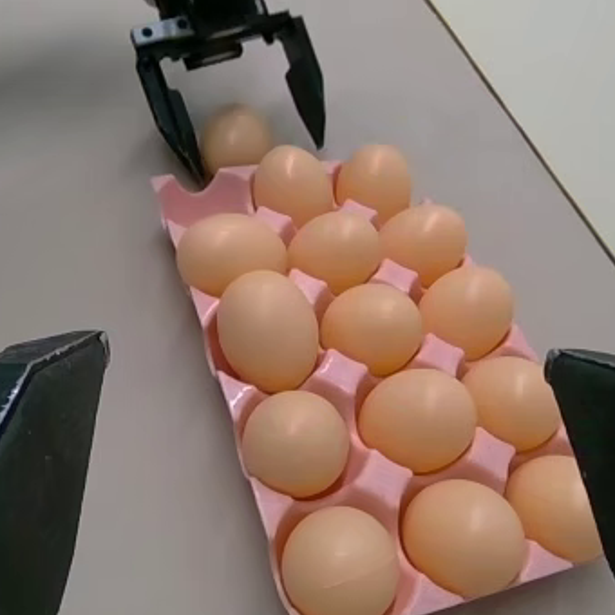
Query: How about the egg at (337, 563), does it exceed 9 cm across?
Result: no
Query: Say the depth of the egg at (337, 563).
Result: 22.3 cm
